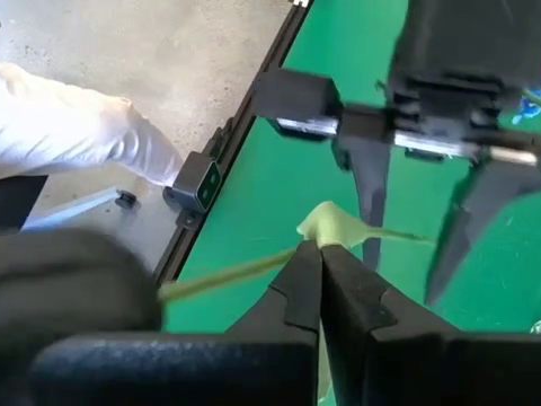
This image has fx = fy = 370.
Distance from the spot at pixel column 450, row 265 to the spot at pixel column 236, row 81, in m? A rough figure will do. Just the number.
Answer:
1.4
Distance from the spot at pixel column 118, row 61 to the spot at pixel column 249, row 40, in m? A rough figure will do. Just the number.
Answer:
0.5
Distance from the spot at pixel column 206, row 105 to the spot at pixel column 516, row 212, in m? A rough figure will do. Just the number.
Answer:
1.2
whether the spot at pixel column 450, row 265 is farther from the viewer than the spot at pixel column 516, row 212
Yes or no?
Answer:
No
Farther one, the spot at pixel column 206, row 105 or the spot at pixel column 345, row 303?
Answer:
spot at pixel column 206, row 105
